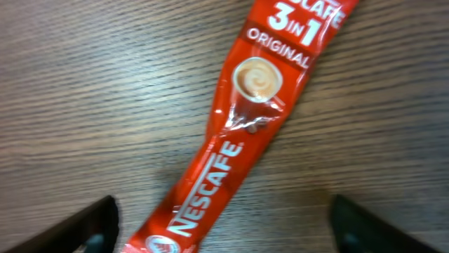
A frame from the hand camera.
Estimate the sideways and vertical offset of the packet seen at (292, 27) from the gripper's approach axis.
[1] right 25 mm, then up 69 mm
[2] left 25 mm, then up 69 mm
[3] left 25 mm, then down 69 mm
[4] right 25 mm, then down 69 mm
1
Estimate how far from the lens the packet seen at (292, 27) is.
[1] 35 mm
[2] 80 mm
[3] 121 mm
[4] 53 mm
2
